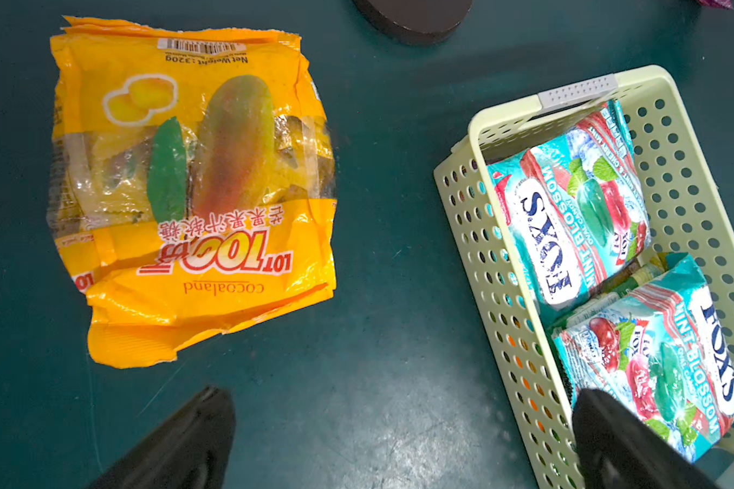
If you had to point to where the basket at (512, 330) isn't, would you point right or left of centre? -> left
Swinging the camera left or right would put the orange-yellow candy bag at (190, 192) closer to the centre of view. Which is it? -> left
